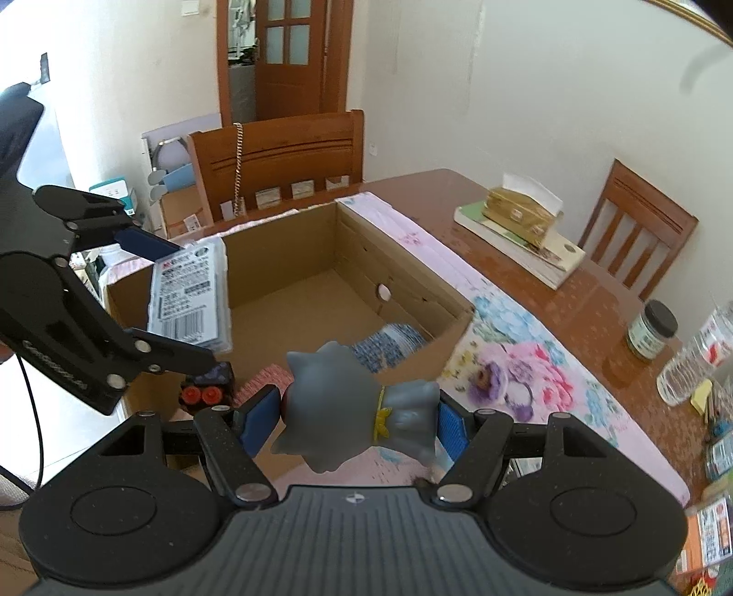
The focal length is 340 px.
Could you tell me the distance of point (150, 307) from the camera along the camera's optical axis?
195 millimetres

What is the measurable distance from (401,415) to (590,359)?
1.376 ft

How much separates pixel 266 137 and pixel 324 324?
0.459 metres

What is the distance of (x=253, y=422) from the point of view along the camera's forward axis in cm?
10.9

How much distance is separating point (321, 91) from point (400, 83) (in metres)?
0.599

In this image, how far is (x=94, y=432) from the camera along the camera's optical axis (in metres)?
0.276

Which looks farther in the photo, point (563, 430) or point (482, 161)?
point (482, 161)

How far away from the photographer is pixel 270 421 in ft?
0.413

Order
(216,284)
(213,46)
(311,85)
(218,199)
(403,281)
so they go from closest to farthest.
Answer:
(216,284) < (403,281) < (218,199) < (213,46) < (311,85)

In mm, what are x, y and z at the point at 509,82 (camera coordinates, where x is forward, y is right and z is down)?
(1070, 643, -966)

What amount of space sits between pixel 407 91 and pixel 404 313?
1678 mm

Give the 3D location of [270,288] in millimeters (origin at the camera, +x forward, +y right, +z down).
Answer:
(424, -107, -34)

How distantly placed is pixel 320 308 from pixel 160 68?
162.8 centimetres

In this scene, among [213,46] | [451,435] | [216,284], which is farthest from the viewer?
[213,46]

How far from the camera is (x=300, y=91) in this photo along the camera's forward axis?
1.939 metres

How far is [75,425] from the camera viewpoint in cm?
27.6

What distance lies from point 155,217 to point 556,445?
1925 millimetres

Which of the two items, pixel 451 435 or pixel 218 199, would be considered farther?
pixel 218 199

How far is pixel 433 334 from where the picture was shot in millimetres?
359

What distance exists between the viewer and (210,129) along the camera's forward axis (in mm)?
1490

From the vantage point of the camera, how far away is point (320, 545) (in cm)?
4.1

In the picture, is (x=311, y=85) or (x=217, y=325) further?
(x=311, y=85)

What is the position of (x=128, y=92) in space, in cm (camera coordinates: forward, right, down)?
(109.1, -107.4, -105.5)
